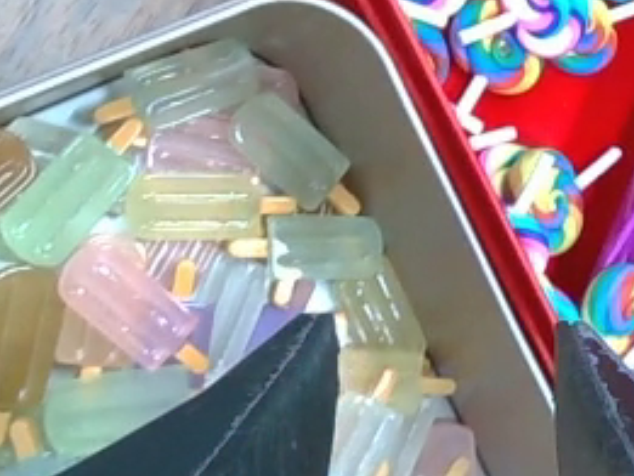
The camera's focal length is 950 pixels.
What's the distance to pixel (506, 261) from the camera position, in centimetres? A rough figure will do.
18

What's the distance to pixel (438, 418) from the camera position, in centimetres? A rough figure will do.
23

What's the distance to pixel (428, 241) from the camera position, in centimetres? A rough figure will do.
20

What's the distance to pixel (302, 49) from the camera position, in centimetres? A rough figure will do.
20

